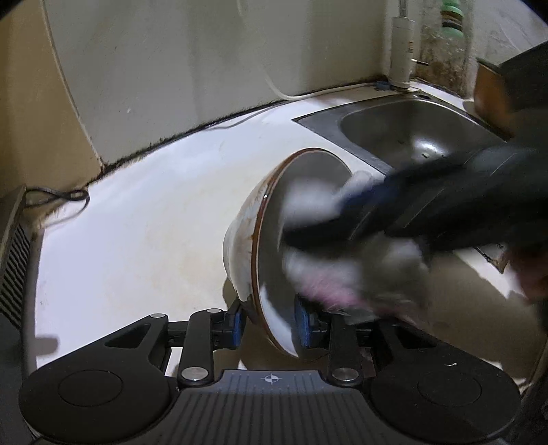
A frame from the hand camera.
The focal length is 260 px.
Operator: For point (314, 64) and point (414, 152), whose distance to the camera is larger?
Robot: Point (414, 152)
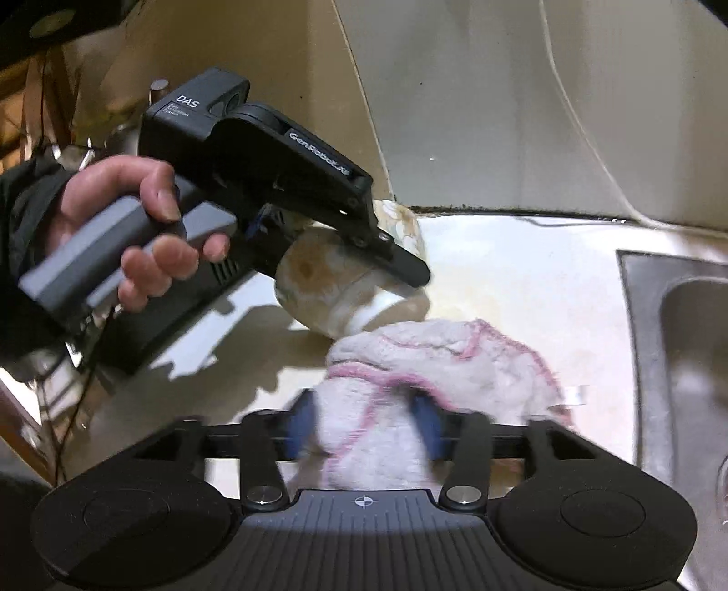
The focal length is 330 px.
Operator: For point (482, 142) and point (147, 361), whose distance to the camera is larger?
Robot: Point (482, 142)
